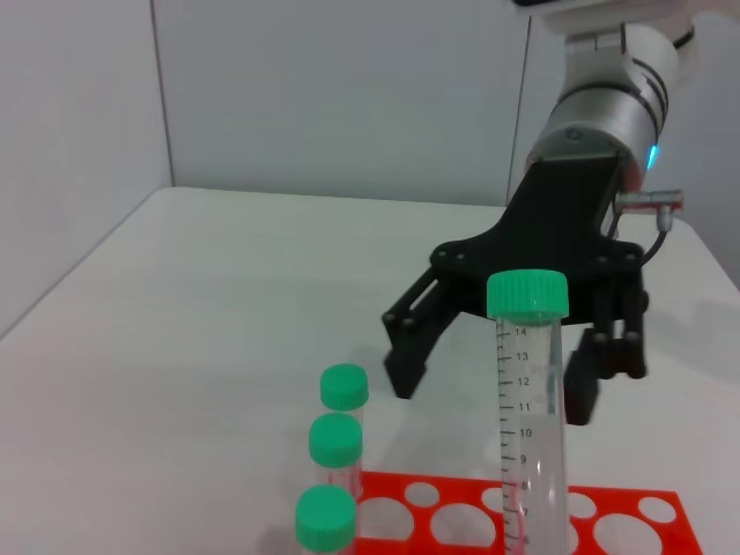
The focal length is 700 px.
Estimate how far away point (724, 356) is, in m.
0.53
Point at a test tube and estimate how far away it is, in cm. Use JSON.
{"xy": [327, 509], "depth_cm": 23.6}
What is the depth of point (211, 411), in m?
0.46
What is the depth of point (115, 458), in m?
0.42
